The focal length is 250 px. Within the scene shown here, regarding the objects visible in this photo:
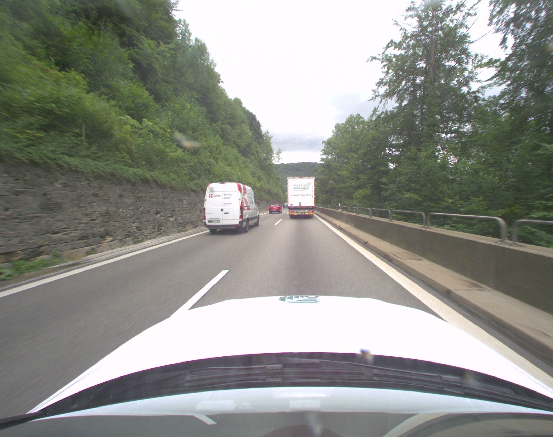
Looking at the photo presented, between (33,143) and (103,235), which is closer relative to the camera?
(33,143)

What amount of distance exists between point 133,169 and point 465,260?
11657 mm

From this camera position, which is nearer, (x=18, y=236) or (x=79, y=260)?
(x=18, y=236)

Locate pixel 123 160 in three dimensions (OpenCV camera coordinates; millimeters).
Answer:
(-6093, -2342, 10334)

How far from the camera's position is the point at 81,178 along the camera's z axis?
8224 mm

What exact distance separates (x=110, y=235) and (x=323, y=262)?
7.21m

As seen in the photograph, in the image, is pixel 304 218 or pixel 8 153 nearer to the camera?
pixel 8 153

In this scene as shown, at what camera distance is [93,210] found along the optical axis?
833 cm

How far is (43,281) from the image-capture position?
17.8 feet

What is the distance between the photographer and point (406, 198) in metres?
17.6

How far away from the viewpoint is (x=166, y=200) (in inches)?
506

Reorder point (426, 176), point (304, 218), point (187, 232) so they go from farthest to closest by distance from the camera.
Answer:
point (304, 218)
point (426, 176)
point (187, 232)

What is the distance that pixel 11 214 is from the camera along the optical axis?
241 inches

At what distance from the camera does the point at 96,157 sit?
9.29m

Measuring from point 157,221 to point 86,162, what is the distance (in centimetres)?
373

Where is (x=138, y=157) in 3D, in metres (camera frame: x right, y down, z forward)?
(-6.21, -2.75, 11.66)

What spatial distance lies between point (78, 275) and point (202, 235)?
19.1ft

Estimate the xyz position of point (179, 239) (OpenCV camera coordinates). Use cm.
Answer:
(-404, 86, 1087)

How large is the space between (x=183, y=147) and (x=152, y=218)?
8945 mm

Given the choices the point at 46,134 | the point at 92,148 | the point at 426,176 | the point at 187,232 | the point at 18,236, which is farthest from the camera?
the point at 426,176

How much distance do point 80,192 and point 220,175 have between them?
15327 mm

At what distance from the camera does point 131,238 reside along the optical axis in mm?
9701

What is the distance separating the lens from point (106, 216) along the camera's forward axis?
28.9 ft
